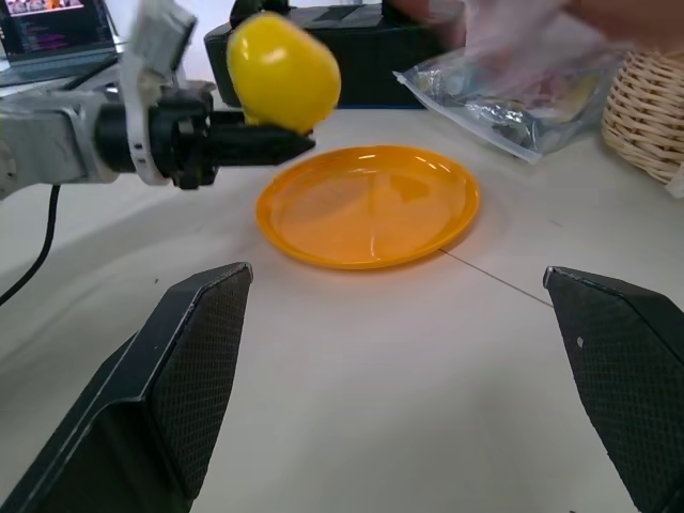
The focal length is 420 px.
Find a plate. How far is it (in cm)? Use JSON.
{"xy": [370, 203], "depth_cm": 39.2}
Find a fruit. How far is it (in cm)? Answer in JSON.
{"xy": [284, 73], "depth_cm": 27.6}
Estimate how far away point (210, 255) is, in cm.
36.6
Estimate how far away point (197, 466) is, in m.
0.070
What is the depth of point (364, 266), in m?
0.312
